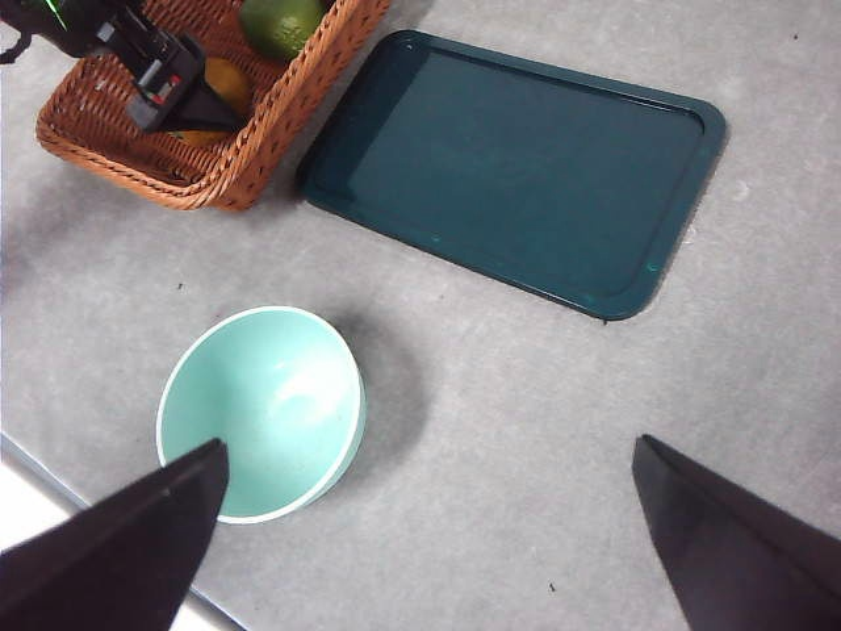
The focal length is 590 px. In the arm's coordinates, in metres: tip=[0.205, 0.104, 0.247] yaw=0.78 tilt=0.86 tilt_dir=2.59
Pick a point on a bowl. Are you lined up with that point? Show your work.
Bowl: pixel (270, 381)
Going straight down, the gripper lands at: (540, 548)
Offset right in the image ≈ -0.169 m
Offset up in the image ≈ 0.104 m
Image right, in the arm's axes = (cos(yaw), sin(yaw)) = (cos(0.78), sin(0.78)) = (0.711, 0.703)
Image up, in the arm's axes = (-sin(yaw), cos(yaw)) = (-0.703, 0.711)
Move = offset right * image right + offset up * image up = -0.169 * (0.711, 0.703) + 0.104 * (-0.703, 0.711) = (-0.193, -0.045) m
New position = tip + move = (0.205, 0.104) + (-0.193, -0.045) = (0.012, 0.059) m
Distance to move = sqrt((-0.193)^2 + (-0.045)^2) = 0.198 m
Lined up (within 0.02 m)? 0.198 >= 0.02, so no
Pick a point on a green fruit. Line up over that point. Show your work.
Green fruit: pixel (279, 26)
Going straight down, the gripper lands at: (540, 548)
Offset right in the image ≈ -0.155 m
Offset up in the image ≈ 0.350 m
Image right, in the arm's axes = (cos(yaw), sin(yaw)) = (cos(0.78), sin(0.78)) = (0.711, 0.703)
Image up, in the arm's axes = (-sin(yaw), cos(yaw)) = (-0.703, 0.711)
Move = offset right * image right + offset up * image up = -0.155 * (0.711, 0.703) + 0.350 * (-0.703, 0.711) = (-0.356, 0.140) m
New position = tip + move = (0.205, 0.104) + (-0.356, 0.140) = (-0.151, 0.244) m
Distance to move = sqrt((-0.356)^2 + 0.140^2) = 0.383 m
Lined up before moving (within 0.02 m)? 0.383 >= 0.02, so no
